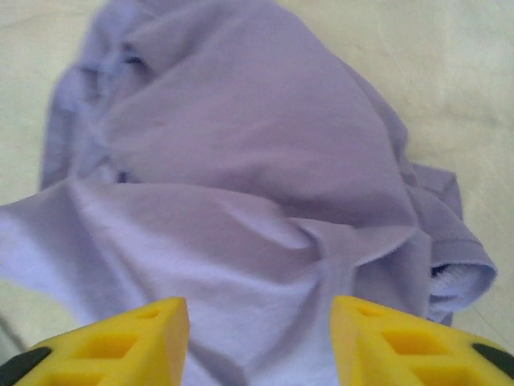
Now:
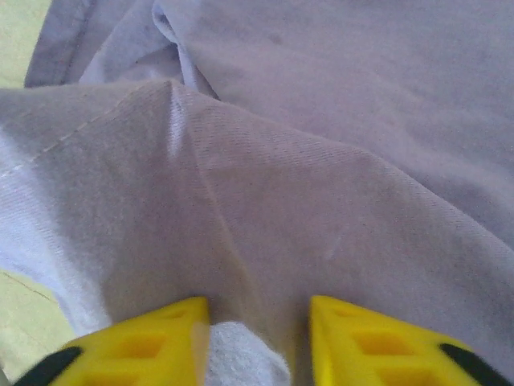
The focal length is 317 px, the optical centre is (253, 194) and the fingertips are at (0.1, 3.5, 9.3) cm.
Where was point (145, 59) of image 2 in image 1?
[99, 161]
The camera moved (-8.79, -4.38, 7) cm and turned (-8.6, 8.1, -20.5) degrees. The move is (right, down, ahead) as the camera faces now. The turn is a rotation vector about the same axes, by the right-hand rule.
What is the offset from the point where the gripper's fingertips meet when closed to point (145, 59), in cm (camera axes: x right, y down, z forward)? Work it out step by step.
Match in image 1: (99, 161)
Lens distortion: small
Corrected for the turn = (99, 161) rotated by (8.6, -8.1, 20.5) degrees = (66, 40)
Parallax in x = 66 - 145 = -79 px
Pixels from centre = 66 - 253 = -187 px
Depth = (focal length · move right - pixels from centre · move ahead) / parallax = (317 · (-8.79) - (-187) · 7) / (-79) = (-2786.43 - (-1309)) / (-79) = -1477.43 / (-79) = 18.7 cm
Right of the camera = (x - centre x) · depth / focal length = (145 - 253) · 18.7 / 317 = -6.4 cm
Down from the camera = (y - centre y) · depth / focal length = (59 - 194) · 18.7 / 317 = -8.0 cm
From the fingertips = (right, down, depth) - fingertips = (-6.4, -8.0, 18.7) - (0.1, 3.5, 9.3) = (-6.5, -11.5, 9.4) cm
Between the fingers? no
